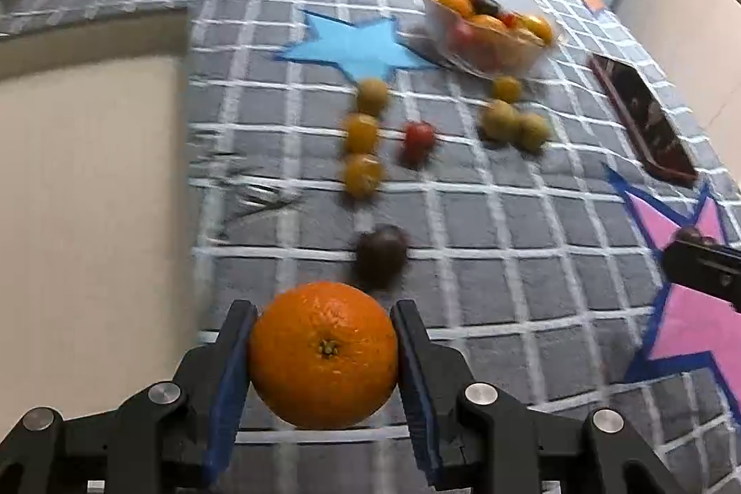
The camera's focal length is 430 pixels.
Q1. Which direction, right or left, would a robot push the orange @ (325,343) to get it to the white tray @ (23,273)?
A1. left

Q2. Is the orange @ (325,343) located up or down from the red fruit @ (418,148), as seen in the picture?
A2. down

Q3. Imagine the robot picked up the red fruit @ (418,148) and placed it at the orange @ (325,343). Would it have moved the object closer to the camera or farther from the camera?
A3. closer

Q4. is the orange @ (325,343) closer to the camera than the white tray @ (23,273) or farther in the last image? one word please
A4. closer

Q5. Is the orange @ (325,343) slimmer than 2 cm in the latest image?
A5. no

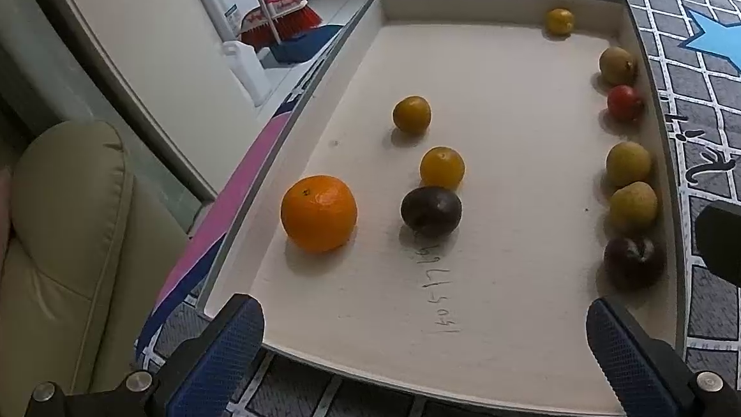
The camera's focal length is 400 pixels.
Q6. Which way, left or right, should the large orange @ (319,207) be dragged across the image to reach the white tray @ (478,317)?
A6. right

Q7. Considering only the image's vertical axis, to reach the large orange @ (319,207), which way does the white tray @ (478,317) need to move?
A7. up

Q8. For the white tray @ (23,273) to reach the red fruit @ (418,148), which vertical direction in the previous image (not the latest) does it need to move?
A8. up

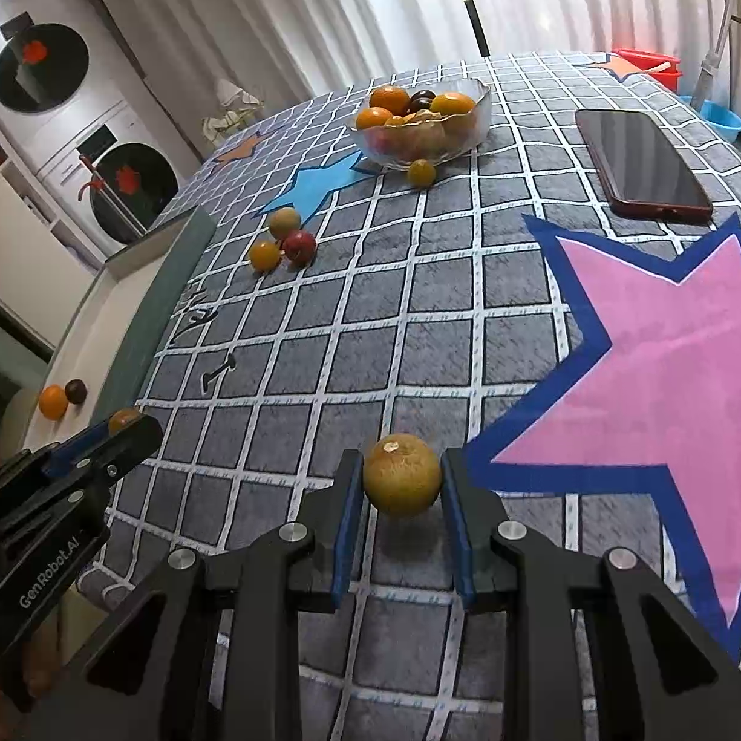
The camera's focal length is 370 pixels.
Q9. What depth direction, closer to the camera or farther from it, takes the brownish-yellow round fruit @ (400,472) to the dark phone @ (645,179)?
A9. farther

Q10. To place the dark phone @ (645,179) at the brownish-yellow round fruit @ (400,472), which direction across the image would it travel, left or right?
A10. left

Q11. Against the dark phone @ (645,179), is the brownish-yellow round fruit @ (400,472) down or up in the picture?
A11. down

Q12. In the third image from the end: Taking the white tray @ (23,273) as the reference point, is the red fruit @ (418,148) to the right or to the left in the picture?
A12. right

